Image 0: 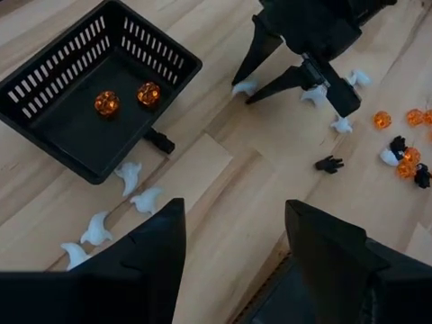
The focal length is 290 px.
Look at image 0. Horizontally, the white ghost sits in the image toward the left.
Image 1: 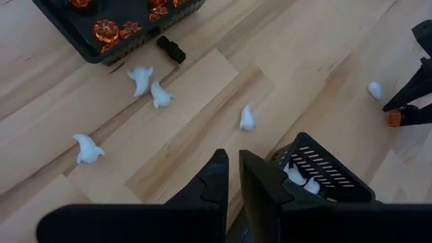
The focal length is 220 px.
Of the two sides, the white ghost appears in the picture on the left.
